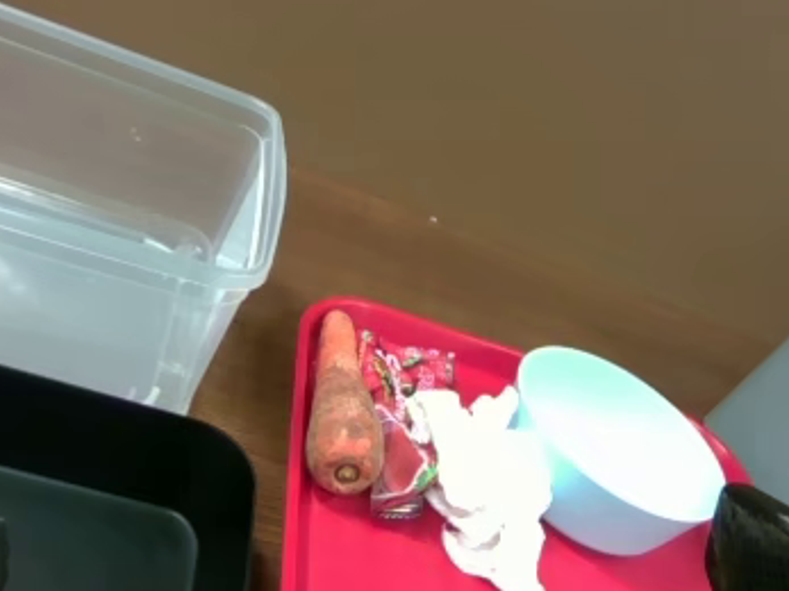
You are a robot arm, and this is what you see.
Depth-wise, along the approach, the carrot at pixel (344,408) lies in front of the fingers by 195 mm.
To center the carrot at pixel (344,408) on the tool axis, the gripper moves 5 mm to the left and 130 mm down.
